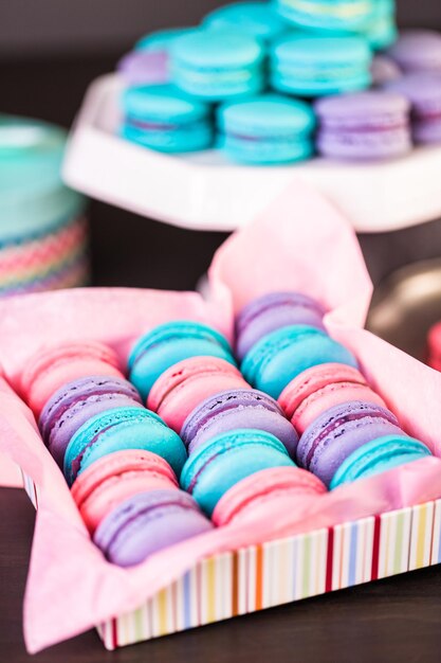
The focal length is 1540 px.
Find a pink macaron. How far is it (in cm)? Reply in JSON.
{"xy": [267, 495], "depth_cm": 58.8}
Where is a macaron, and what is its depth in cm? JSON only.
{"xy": [122, 438], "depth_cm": 62.4}
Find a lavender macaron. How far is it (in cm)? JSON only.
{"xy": [149, 525], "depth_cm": 57.3}
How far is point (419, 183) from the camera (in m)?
0.843
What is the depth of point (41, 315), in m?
0.731
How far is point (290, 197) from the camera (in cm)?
82.2
